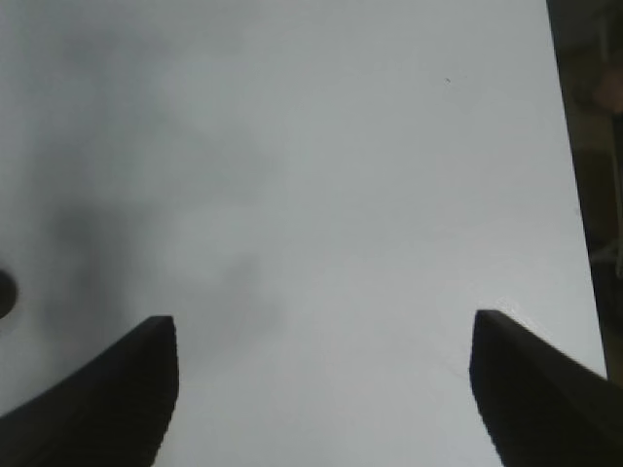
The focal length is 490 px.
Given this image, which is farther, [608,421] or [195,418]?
[195,418]

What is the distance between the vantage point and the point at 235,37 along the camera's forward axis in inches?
15.79

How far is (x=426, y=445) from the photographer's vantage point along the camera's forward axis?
0.393 metres

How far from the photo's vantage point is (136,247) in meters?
0.406

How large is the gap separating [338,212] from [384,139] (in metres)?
0.070

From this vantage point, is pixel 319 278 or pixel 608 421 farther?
pixel 319 278

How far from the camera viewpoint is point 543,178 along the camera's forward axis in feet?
1.291

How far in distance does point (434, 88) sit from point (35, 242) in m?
0.352

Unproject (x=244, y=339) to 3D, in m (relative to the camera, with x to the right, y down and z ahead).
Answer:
(-0.055, 0.101, 0.402)

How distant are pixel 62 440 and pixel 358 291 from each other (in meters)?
0.339

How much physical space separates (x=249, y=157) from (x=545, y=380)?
1.113 feet

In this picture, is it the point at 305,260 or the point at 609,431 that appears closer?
the point at 609,431

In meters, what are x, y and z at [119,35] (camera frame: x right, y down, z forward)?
(-0.158, -0.149, 0.404)

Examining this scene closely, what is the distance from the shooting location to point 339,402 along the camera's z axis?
1.306 ft

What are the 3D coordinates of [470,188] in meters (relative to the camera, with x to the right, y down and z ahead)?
(0.129, -0.023, 0.396)

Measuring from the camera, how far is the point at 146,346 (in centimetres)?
10.1

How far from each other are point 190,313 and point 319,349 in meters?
0.111

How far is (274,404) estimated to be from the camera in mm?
400

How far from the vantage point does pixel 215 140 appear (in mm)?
403

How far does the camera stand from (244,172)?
1.322ft

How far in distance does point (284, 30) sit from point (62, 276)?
273 millimetres
